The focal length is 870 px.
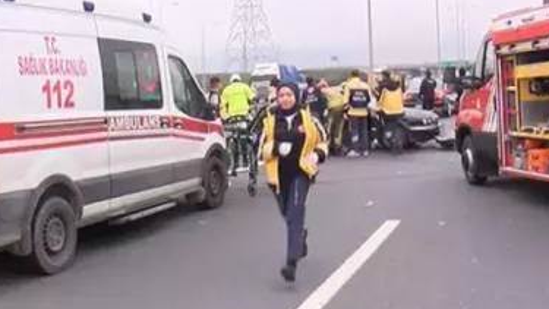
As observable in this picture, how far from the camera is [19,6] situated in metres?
7.35

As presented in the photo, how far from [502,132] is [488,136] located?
683 mm

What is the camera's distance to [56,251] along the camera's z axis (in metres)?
7.79

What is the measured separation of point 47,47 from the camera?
25.0 feet

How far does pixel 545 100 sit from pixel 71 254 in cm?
609

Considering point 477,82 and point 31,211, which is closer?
point 31,211

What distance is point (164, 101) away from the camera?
984 centimetres

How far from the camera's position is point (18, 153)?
7.17 meters

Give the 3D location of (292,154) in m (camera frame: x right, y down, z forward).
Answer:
(0.14, 0.00, 7.08)

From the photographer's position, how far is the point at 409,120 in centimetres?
2000

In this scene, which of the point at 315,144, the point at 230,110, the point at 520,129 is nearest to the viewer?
the point at 315,144

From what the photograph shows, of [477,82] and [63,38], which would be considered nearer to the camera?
[63,38]

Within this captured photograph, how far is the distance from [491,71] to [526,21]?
166 centimetres

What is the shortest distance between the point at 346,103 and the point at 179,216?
897 centimetres

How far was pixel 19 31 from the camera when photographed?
7.28 meters

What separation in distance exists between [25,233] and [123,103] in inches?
81.7

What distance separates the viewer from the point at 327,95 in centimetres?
1970

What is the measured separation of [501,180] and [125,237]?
6.65 metres

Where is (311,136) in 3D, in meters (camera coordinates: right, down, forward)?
(0.30, -0.14, 7.11)

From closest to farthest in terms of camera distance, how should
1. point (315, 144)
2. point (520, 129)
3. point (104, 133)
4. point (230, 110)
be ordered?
point (315, 144) → point (104, 133) → point (520, 129) → point (230, 110)

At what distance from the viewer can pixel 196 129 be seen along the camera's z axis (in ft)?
35.1

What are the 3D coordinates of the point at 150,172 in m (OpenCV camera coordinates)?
(-1.34, 0.19, 9.40)

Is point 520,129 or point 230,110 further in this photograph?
point 230,110
